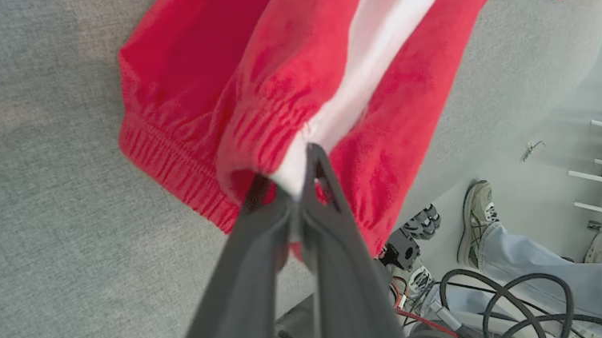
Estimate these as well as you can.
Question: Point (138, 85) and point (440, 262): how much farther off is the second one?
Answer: Seen from the camera, point (440, 262) lies further off than point (138, 85) by about 113.3 centimeters.

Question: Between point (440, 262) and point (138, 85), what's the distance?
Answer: Taking depth into account, point (440, 262) and point (138, 85) are 128.4 centimeters apart.

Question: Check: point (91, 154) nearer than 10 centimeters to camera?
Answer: No.

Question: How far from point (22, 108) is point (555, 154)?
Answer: The distance of point (555, 154) from point (22, 108) is about 202.6 centimeters.

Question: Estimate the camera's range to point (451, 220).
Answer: The depth of point (451, 220) is 125.5 centimeters.

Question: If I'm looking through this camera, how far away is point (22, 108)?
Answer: The image puts point (22, 108) at a depth of 14.0 centimeters.

